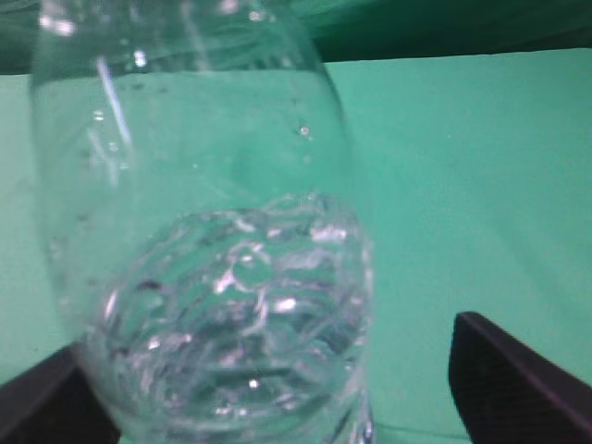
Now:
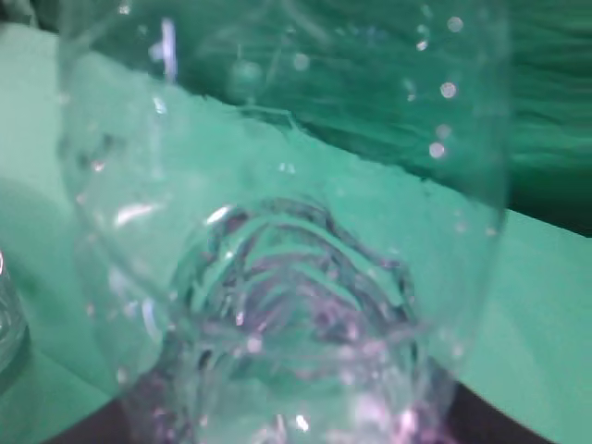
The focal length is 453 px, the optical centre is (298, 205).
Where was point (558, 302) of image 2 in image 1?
[432, 106]
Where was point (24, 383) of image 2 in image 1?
out of view
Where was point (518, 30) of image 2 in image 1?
out of view
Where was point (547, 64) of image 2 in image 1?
out of view
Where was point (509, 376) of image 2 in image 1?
[400, 175]
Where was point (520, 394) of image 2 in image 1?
[418, 184]
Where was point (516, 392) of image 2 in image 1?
[413, 184]
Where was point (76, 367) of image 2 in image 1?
out of view
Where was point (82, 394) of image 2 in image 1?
out of view
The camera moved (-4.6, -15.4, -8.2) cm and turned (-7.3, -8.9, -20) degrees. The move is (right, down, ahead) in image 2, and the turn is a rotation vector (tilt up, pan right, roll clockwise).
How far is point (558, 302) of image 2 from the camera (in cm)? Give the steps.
Same point in image 1: (432, 106)
Lens distortion: small
With the camera's turn undone = (432, 106) rotated by (7.3, 8.9, 20) degrees = (557, 107)
Disparity in y = 107 - 302 = -195 px
Pixels from centre = 107 - 205 = -98 px
Depth = (focal length * move down - pixels from centre * move ahead) / disparity = (453 * (-15.4) - (-98) * (-8.2)) / (-195) = (-6976.2 - 803.6) / (-195) = -7779.8 / (-195) = 39.9 cm
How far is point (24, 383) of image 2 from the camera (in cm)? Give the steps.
Same point in image 1: out of view, so can't triangulate
Depth: about 33.6 cm
